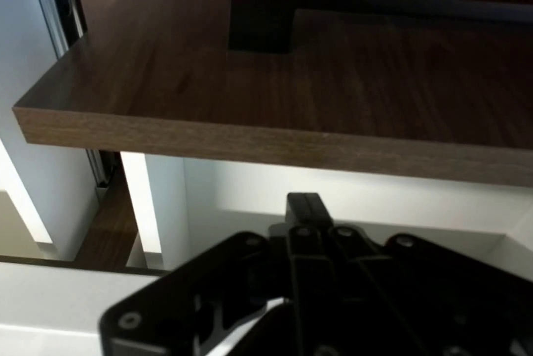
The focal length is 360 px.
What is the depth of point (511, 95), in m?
0.177
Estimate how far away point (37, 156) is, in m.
0.234
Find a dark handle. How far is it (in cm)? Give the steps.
Position in the image: (261, 27)
Opposite edges: (229, 23), (292, 27)
Size in pixels = √((292 - 229)² + (27 - 23)²) = 63 px
True size ≈ 3.3 cm
Depth = focal length · true size / size in pixels = 360 · 3.3 / 63 = 18.9 cm
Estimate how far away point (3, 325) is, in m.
0.198
